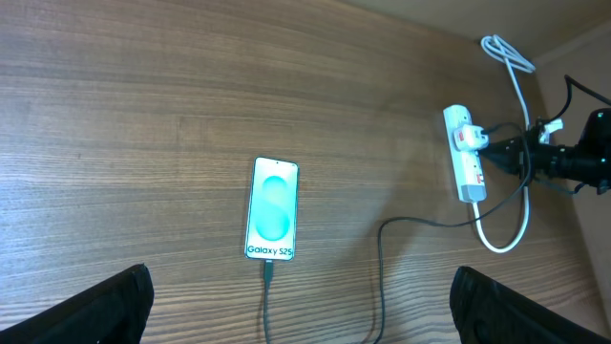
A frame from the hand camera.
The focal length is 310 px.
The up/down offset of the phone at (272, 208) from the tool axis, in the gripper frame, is 16.9cm down.
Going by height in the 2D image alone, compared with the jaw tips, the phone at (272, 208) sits higher.
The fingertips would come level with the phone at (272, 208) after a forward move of 30.5cm.
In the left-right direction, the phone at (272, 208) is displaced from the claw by 4.8cm to the left.
